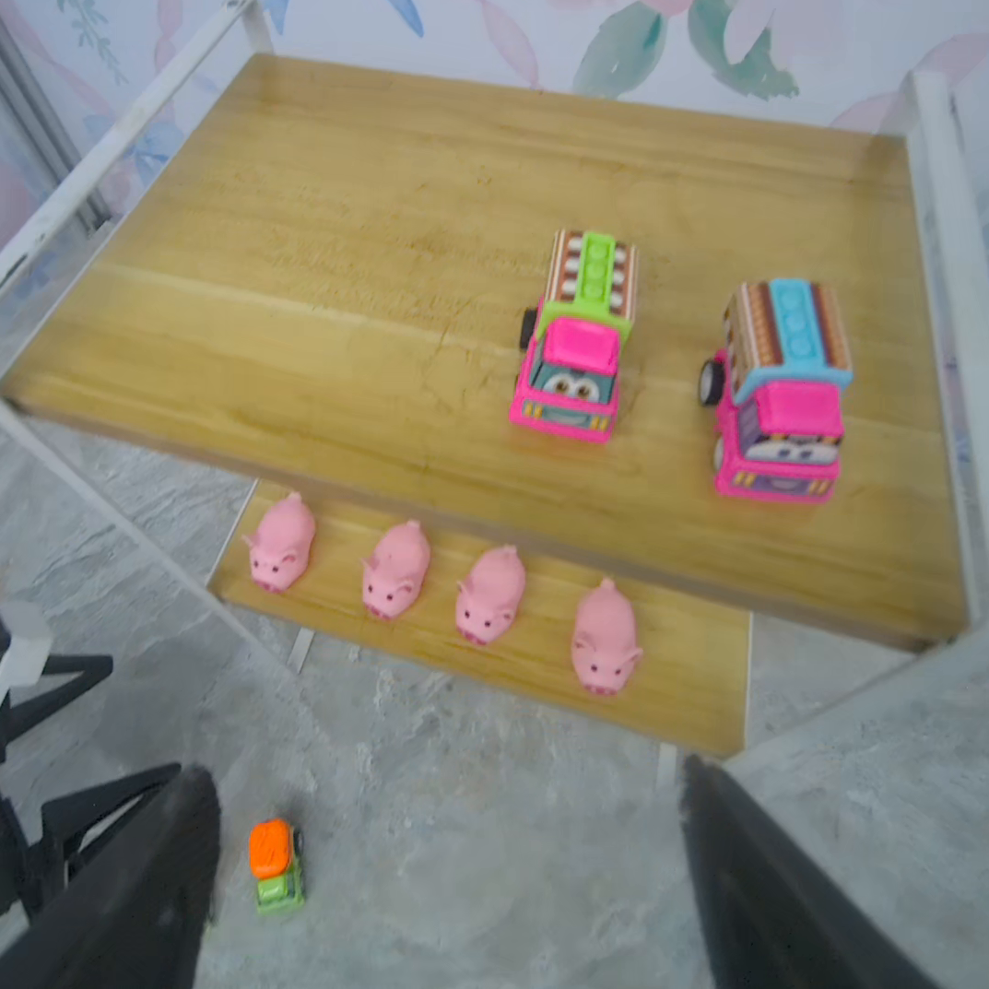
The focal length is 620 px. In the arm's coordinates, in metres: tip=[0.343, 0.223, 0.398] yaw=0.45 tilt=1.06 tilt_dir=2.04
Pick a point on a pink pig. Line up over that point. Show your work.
Pink pig: at (606, 652)
Going straight down, the gripper lands at: (468, 873)
Gap right in the picture ≈ 0.069 m
Gap up in the picture ≈ 0.078 m
Picture right, in the arm's axes = (cos(yaw), sin(yaw)) = (cos(0.45), sin(0.45)) = (0.900, 0.435)
Picture up, in the arm's axes = (-sin(yaw), cos(yaw)) = (-0.435, 0.900)
Move = gap right * picture right + gap up * picture up = 0.069 * (0.900, 0.435) + 0.078 * (-0.435, 0.900) = (0.028, 0.100) m
New position = tip + move = (0.343, 0.223) + (0.028, 0.100) = (0.371, 0.323) m
Length of the move = sqrt(0.028^2 + 0.100^2) = 0.104 m
Lined up to begin with (within 0.02 m)? 0.104 >= 0.02, so no
